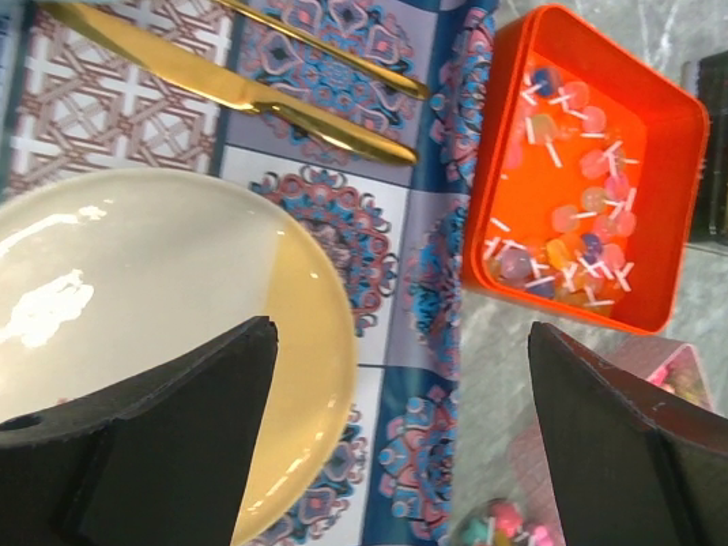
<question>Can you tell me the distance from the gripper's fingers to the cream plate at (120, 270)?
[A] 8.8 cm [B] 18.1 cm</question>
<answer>B</answer>
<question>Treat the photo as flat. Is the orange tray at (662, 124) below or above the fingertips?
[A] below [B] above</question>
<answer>B</answer>
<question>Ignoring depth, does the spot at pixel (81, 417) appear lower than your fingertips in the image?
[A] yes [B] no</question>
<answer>A</answer>
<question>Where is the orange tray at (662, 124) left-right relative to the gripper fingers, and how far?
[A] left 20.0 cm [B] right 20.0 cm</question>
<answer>B</answer>
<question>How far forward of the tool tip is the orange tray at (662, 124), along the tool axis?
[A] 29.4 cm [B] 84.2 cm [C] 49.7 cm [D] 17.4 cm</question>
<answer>A</answer>
